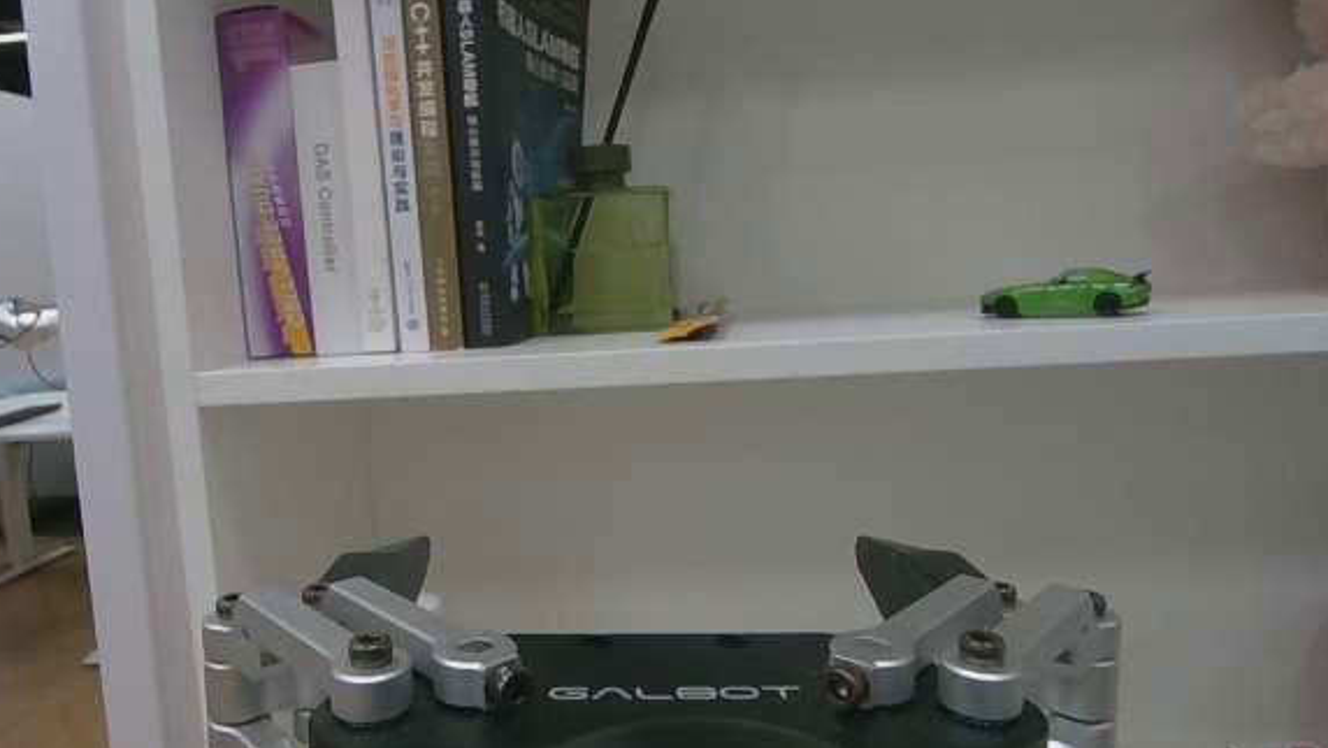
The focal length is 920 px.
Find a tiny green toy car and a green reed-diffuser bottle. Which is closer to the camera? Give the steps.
Tiny green toy car: pixel (1087, 291), depth ≈ 46.8 cm
Green reed-diffuser bottle: pixel (602, 252), depth ≈ 57.0 cm
Depths: 46.8 < 57.0
Closer to the camera: tiny green toy car
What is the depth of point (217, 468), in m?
0.509
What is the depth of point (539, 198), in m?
0.575
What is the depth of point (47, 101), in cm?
72.8
